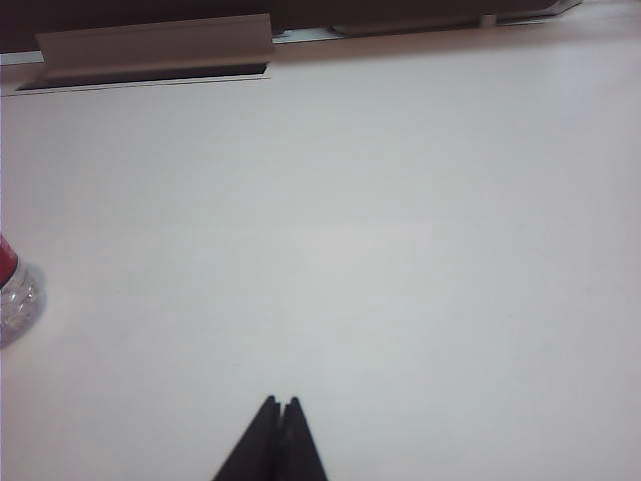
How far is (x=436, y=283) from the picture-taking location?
0.279 m

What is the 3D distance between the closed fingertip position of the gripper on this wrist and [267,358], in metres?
0.156

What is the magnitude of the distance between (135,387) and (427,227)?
209mm

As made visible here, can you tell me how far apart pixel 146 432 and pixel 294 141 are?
30.5 cm

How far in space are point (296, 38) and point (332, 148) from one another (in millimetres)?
403

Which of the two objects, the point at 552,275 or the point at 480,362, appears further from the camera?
the point at 552,275

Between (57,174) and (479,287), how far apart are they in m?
0.411

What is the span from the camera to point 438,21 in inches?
27.39

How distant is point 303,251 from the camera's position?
0.317 m

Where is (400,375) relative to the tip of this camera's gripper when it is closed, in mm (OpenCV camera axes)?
(46, 32, 134)

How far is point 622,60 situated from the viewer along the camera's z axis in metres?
0.530

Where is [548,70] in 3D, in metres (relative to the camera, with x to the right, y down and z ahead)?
(0.256, -0.194, 0.529)

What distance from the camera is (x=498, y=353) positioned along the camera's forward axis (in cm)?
23.5

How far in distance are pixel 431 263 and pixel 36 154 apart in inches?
17.54

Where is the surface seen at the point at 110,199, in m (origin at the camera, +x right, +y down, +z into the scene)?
(-0.189, -0.034, 0.401)

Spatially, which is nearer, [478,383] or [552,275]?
[478,383]

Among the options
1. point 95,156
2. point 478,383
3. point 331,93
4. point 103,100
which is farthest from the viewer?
point 103,100

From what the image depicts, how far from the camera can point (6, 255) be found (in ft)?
0.876

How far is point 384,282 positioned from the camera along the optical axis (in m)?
0.284

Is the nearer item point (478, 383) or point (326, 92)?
point (478, 383)

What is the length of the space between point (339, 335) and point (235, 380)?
0.060m

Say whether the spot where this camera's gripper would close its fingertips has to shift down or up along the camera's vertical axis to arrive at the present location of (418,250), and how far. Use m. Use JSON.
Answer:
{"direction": "up", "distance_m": 0.030}

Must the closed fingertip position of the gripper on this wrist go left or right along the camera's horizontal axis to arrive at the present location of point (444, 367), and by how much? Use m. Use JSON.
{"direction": "right", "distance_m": 0.069}

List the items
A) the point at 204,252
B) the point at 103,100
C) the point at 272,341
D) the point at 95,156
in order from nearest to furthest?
the point at 272,341
the point at 204,252
the point at 95,156
the point at 103,100

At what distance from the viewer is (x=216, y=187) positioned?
399mm

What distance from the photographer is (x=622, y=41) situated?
22.86 inches

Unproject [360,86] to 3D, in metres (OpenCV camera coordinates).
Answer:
(0.041, -0.185, 0.554)
